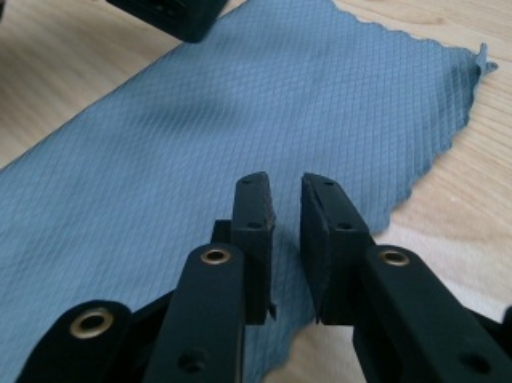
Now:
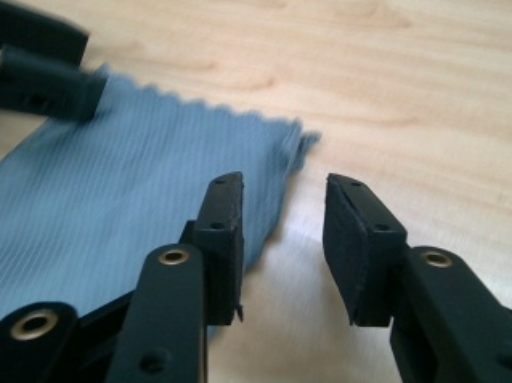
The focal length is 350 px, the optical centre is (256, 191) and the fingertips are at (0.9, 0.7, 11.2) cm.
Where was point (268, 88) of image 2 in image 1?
[439, 25]
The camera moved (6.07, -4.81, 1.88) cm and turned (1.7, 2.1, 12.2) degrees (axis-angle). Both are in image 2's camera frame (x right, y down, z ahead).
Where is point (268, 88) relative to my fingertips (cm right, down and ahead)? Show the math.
Same point in image 1: (439, 25)
Lens distortion: small
Corrected for the turn = (439, 25) rotated by (-1.7, -2.1, -12.2) degrees = (384, 8)
Shift in x = 384 - 268 = 116 px
Pixels from centre = 384 - 256 = 128 px
Depth = (focal length * move right - pixels from centre * move ahead) / shift = (350 * 6.07 - 128 * 1.88) / 116 = (2124.5 - 240.64) / 116 = 1883.86 / 116 = 16.2 cm
Right of the camera = (x - centre x) * depth / focal length = (268 - 256) * 16.2 / 350 = 0.6 cm
Down from the camera = (y - centre y) * depth / focal length = (88 - 191) * 16.2 / 350 = -4.8 cm
Offset = (right, down, depth) - fingertips = (0.6, -4.8, 16.2) - (0.9, 0.7, 11.2) = (-0.3, -5.5, 5.0) cm
Between the fingers? no
